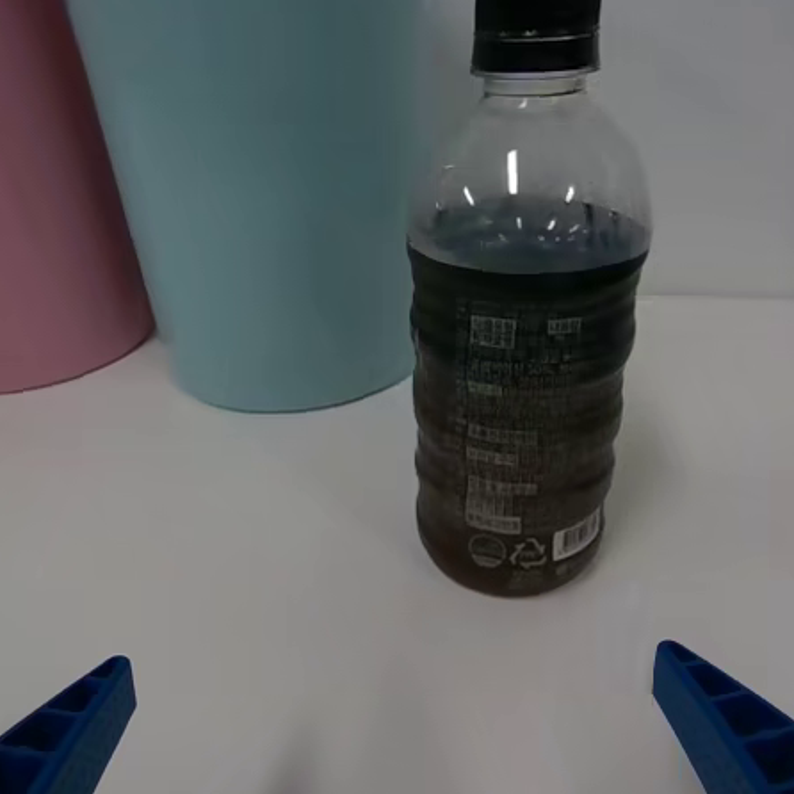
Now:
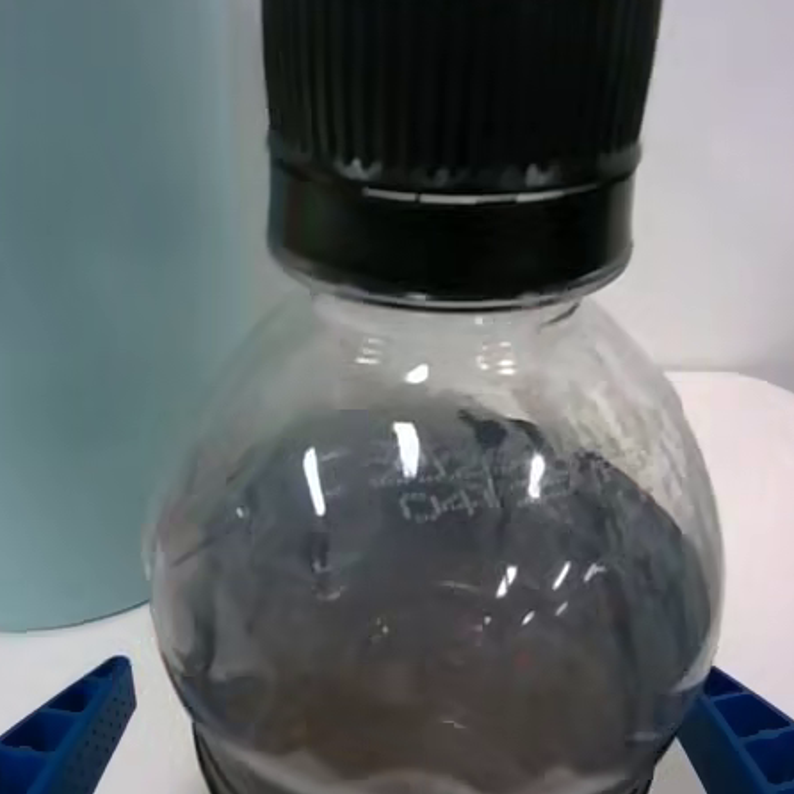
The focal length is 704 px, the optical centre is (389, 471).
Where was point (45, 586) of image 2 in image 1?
[286, 376]
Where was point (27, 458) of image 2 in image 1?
[292, 280]
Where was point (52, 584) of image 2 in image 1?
[290, 375]
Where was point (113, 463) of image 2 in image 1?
[338, 292]
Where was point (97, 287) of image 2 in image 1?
[345, 174]
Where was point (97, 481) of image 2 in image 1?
[327, 302]
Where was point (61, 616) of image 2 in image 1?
[291, 402]
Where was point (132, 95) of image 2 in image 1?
[377, 62]
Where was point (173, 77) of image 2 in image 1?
[398, 54]
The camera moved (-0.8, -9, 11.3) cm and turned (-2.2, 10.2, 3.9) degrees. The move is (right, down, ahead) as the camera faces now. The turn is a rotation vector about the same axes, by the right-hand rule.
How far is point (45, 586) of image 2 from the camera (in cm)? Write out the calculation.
In image 1: (286, 376)
Lens distortion: small
With the camera's turn undone = (286, 376) rotated by (2.2, -10.2, -3.9) degrees = (145, 355)
Parallax in y = 355 - 586 = -231 px
Pixels from centre = 355 - 471 = -116 px
Depth = (focal length * move down - pixels from centre * move ahead) / parallax = (704 * (-9) - (-116) * 11.3) / (-231) = (-6336 - (-1310.8)) / (-231) = -5025.2 / (-231) = 21.8 cm
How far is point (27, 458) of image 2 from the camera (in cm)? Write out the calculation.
In image 1: (292, 280)
Lens distortion: small
With the camera's turn undone = (292, 280) rotated by (2.2, -10.2, -3.9) degrees = (143, 253)
Parallax in y = 253 - 458 = -205 px
Pixels from centre = 253 - 471 = -218 px
Depth = (focal length * move down - pixels from centre * move ahead) / parallax = (704 * (-9) - (-218) * 11.3) / (-205) = (-6336 - (-2463.4)) / (-205) = -3872.6 / (-205) = 18.9 cm
